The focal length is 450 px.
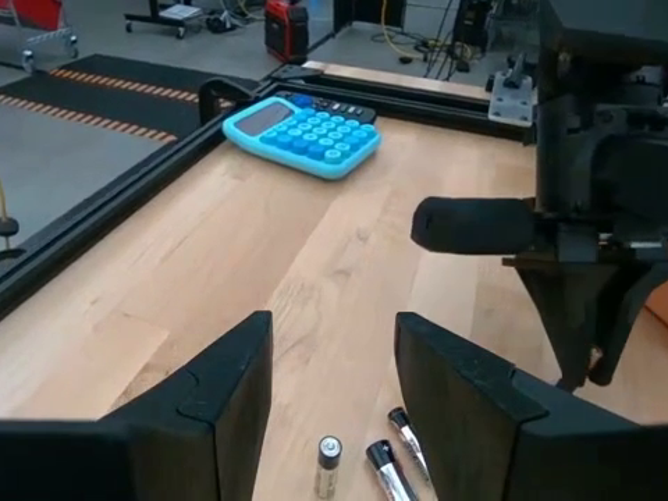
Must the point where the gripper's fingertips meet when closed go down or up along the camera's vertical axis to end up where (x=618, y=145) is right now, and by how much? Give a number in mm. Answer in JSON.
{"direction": "up", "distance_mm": 68}

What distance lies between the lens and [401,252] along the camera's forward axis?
14.99 inches

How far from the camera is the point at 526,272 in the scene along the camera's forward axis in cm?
26.7

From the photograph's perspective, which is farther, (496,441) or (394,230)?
(394,230)

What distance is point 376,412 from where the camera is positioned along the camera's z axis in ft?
0.86

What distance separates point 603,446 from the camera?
0.154 ft

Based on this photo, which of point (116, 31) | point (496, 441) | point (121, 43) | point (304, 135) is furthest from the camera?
point (116, 31)

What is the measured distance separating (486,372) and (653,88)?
21.5 cm

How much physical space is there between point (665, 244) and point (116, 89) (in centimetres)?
317.9

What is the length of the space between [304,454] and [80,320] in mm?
179

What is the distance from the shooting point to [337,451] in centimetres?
19.8

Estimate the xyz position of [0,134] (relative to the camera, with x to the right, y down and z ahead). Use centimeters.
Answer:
(-177.4, -62.0, 225.0)

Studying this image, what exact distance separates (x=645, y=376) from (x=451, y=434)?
28.9cm

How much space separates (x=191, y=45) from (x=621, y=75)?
3999mm

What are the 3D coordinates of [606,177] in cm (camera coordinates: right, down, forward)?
(12.6, -3.4, 22.0)

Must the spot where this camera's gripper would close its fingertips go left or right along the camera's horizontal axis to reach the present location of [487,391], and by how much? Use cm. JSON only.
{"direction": "right", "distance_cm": 2.2}

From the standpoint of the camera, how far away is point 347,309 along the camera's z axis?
1.067ft

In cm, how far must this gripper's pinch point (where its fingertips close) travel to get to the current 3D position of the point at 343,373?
18.1

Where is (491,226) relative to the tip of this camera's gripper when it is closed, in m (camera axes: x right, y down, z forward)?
(0.071, -0.031, 0.105)

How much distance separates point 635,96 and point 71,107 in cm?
298.4

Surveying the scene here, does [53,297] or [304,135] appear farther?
[304,135]

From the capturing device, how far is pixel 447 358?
81 millimetres

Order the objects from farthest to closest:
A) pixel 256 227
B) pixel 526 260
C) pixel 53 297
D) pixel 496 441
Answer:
1. pixel 256 227
2. pixel 53 297
3. pixel 526 260
4. pixel 496 441

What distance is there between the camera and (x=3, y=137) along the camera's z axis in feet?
7.30

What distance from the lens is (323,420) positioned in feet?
0.84

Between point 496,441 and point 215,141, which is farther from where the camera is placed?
point 215,141

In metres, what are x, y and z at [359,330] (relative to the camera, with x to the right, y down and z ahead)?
(0.017, 0.055, 0.311)
